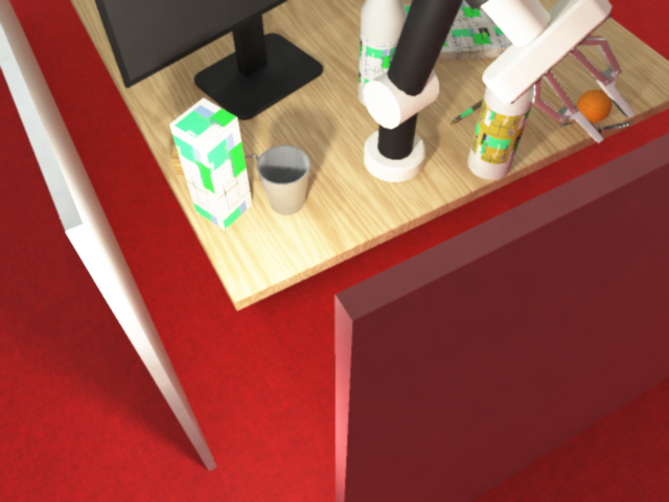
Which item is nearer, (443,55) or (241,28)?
(241,28)

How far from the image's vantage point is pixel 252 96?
3.954ft

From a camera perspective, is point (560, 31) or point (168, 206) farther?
point (168, 206)

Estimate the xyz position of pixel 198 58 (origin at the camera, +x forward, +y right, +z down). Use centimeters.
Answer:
(128.6, -28.0, -39.6)

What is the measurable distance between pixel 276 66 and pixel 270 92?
3.05 inches

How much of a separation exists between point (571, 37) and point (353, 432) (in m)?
0.459

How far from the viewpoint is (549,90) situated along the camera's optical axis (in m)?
1.229

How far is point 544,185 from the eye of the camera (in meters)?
1.901

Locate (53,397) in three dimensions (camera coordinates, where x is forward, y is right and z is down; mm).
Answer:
(1521, -682, 357)

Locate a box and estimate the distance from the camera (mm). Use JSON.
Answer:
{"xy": [213, 162], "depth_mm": 911}

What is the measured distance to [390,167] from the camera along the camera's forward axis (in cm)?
106.8

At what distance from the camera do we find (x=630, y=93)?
1.223 meters

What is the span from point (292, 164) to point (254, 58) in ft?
0.999

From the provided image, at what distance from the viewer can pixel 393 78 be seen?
36.90 inches

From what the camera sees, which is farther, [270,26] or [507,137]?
[270,26]

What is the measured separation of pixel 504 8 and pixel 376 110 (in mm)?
365

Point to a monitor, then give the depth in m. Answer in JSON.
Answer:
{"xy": [198, 24], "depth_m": 1.060}

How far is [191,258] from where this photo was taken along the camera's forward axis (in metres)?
1.751

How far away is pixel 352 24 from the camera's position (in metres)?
1.348

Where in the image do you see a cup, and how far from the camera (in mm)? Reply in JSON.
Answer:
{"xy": [282, 172], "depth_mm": 1056}
